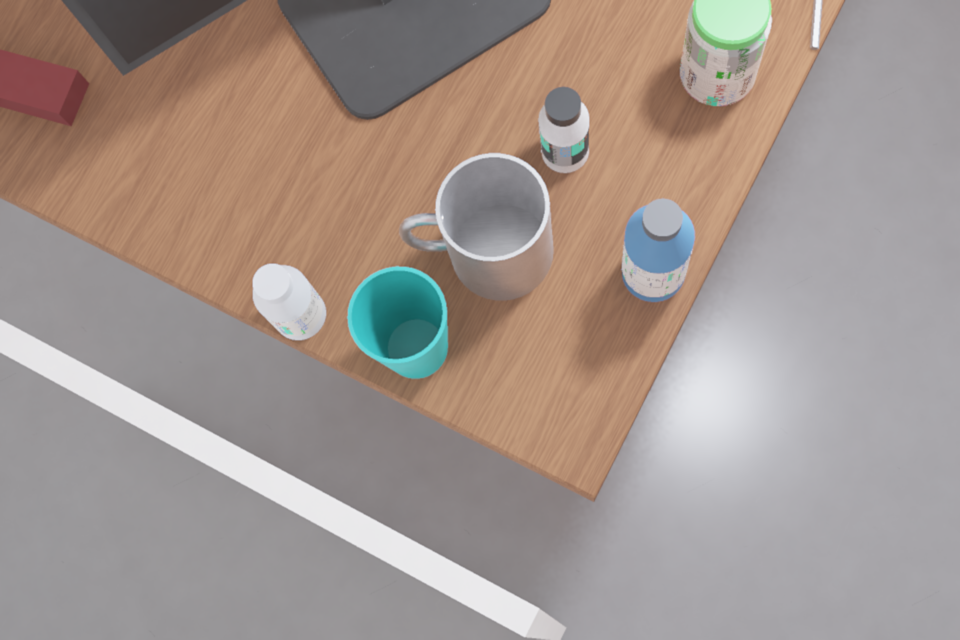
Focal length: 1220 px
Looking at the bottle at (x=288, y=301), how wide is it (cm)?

roughly 4.5 cm

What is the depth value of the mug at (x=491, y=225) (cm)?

roughly 107.0 cm

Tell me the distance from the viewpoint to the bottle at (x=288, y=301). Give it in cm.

roughly 98.5 cm

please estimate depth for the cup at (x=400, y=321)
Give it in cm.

roughly 104.9 cm

